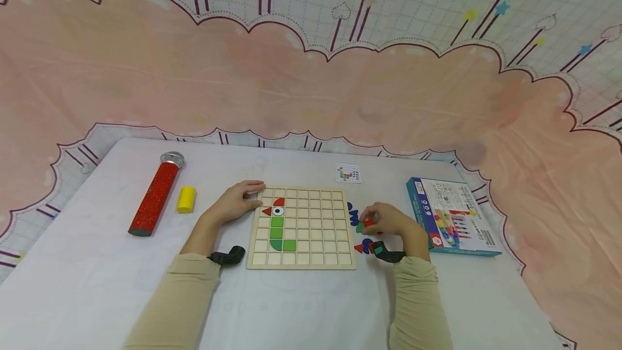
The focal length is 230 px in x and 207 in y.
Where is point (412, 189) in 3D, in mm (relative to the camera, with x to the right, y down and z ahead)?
(259, 43, 631)

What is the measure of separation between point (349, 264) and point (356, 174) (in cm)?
28.0

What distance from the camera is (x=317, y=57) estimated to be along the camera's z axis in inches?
17.74

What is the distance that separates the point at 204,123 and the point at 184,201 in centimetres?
23.2

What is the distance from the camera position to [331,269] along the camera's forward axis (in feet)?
1.571

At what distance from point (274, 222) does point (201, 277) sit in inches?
7.31

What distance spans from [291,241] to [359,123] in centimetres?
37.3

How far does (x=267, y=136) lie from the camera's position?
644 mm

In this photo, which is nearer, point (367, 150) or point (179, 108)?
point (179, 108)

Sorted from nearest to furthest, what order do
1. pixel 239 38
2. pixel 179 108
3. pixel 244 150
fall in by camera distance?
pixel 239 38, pixel 179 108, pixel 244 150

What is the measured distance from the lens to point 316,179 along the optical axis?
2.076ft

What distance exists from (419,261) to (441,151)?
450 mm

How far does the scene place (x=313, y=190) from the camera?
0.604m

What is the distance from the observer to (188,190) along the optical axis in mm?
522

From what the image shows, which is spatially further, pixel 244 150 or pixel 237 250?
pixel 244 150

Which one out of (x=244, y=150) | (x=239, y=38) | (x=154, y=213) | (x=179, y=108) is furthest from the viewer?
(x=244, y=150)

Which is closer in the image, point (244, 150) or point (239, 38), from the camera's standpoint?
point (239, 38)

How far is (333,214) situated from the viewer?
56.6cm

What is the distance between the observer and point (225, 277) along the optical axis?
0.440 metres

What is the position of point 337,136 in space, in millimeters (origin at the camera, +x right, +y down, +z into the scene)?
(56, -123, 661)

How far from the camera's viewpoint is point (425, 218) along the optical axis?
1.862 feet

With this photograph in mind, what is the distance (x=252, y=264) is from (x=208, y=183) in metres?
0.252

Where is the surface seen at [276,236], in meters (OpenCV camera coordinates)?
(-0.089, 0.145, 0.504)
